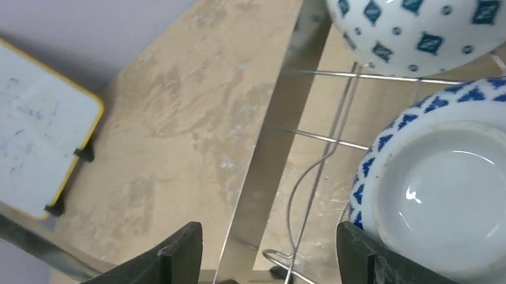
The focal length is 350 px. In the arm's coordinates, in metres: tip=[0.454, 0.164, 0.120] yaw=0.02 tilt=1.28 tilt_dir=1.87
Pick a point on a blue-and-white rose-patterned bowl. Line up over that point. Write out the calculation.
Blue-and-white rose-patterned bowl: at (407, 27)
Spot straight below the gripper: (381, 249)
Gap right in the picture ≈ 0.062 m
Gap up in the picture ≈ 0.083 m
Picture right, in the arm's axes = (cos(yaw), sin(yaw)) = (cos(0.02), sin(0.02)) = (1.000, 0.020)
Picture up, in the arm's axes = (-sin(yaw), cos(yaw)) = (-0.020, 1.000)
Move = gap right * picture right + gap up * picture up = 0.062 * (1.000, 0.020) + 0.083 * (-0.020, 1.000) = (0.060, 0.084) m
New position = tip + move = (0.454, 0.164) + (0.060, 0.084) = (0.514, 0.248) m
Distance to move = sqrt(0.060^2 + 0.084^2) = 0.103 m
Lined up already (within 0.02 m)? 0.103 >= 0.02, so no
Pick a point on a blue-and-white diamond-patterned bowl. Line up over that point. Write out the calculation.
Blue-and-white diamond-patterned bowl: at (447, 189)
Spot straight below the gripper: (381, 249)
Gap right in the picture ≈ 0.071 m
Gap up in the picture ≈ 0.006 m
Picture right, in the arm's axes = (cos(yaw), sin(yaw)) = (cos(0.02), sin(0.02)) = (1.000, 0.020)
Picture up, in the arm's axes = (-sin(yaw), cos(yaw)) = (-0.020, 1.000)
Move = gap right * picture right + gap up * picture up = 0.071 * (1.000, 0.020) + 0.006 * (-0.020, 1.000) = (0.071, 0.007) m
New position = tip + move = (0.454, 0.164) + (0.071, 0.007) = (0.525, 0.171) m
Distance to move = sqrt(0.071^2 + 0.007^2) = 0.071 m
Lined up already (within 0.02 m)? 0.071 >= 0.02, so no
